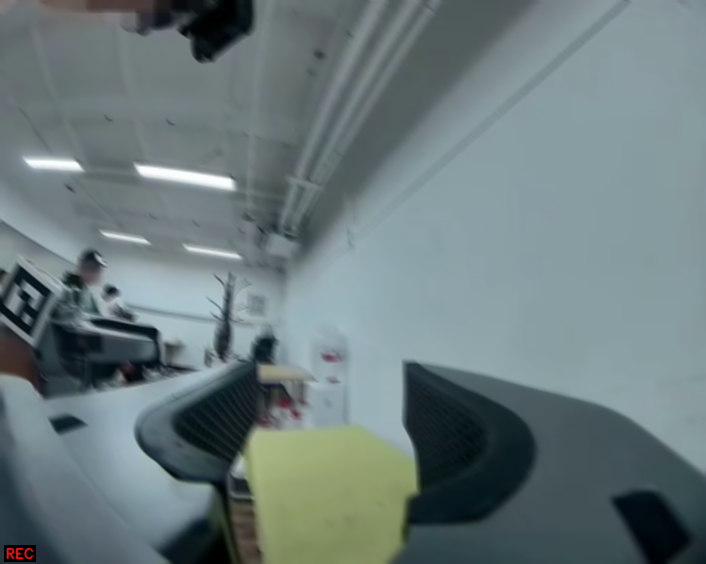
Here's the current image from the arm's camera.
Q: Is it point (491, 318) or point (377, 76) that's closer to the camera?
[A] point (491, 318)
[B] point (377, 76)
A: [A] point (491, 318)
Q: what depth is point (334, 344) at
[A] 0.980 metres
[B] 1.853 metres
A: [B] 1.853 metres
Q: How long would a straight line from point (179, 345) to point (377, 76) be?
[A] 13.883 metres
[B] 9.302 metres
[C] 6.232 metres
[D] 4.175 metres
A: [C] 6.232 metres
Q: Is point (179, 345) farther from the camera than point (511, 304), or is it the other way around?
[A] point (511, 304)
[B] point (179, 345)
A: [B] point (179, 345)
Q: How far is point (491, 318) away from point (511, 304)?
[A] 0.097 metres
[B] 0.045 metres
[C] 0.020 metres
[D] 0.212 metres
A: [A] 0.097 metres
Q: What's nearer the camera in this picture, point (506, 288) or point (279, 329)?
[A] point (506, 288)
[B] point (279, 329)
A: [A] point (506, 288)
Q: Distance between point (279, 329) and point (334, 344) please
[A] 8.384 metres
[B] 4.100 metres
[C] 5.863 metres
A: [B] 4.100 metres
